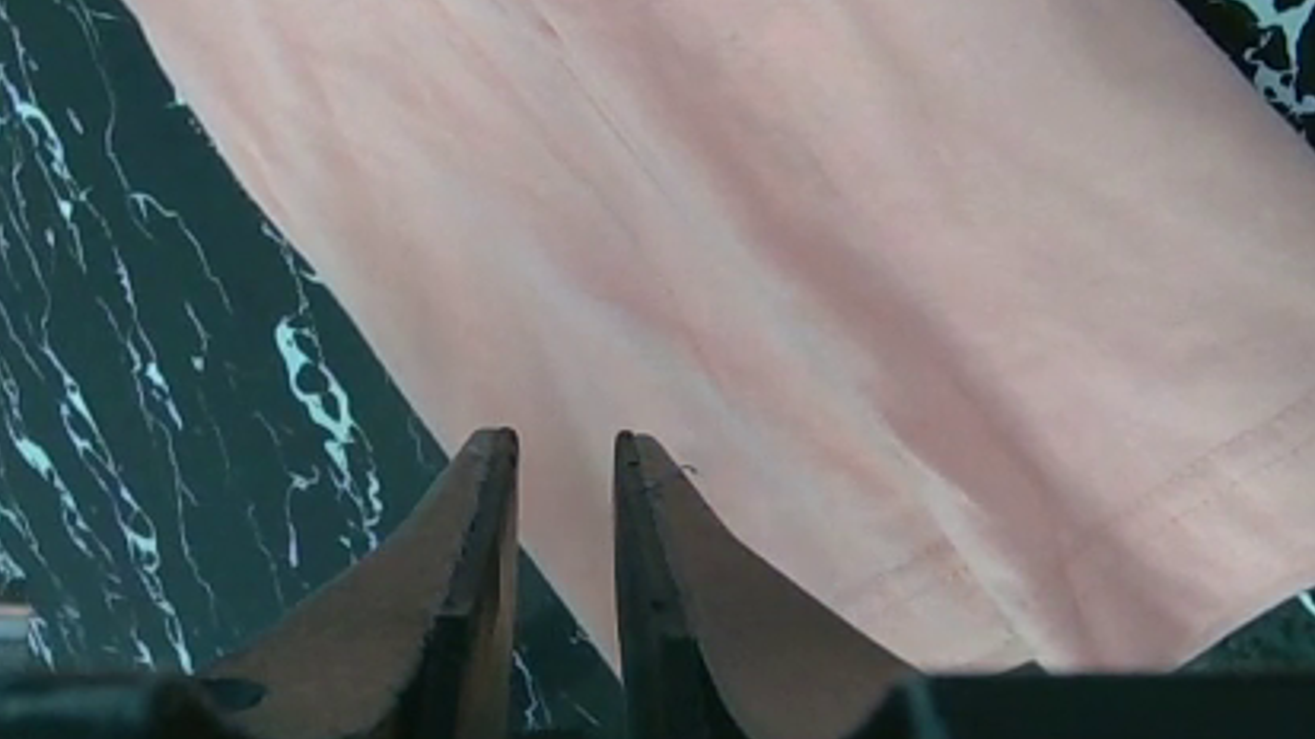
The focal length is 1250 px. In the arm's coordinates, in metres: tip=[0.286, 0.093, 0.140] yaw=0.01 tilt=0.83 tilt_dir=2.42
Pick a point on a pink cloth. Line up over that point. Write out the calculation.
Pink cloth: pixel (695, 87)
Going straight down, the gripper lands at: (977, 212)
Error right in the picture ≈ -0.065 m
Error up in the picture ≈ 0.017 m
Picture right, in the arm's axes = (cos(yaw), sin(yaw)) = (cos(0.01), sin(0.01)) = (1.000, 0.010)
Picture up, in the arm's axes = (-sin(yaw), cos(yaw)) = (-0.010, 1.000)
Move = error right · picture right + error up · picture up = -0.065 · (1.000, 0.010) + 0.017 · (-0.010, 1.000) = (-0.065, 0.016) m
Target = tip + move = (0.286, 0.093) + (-0.065, 0.016) = (0.221, 0.109) m
Length of the move = √((-0.065)² + 0.016²) = 0.067 m
Lined up already (within 0.02 m)? 0.067 ≥ 0.02, so no
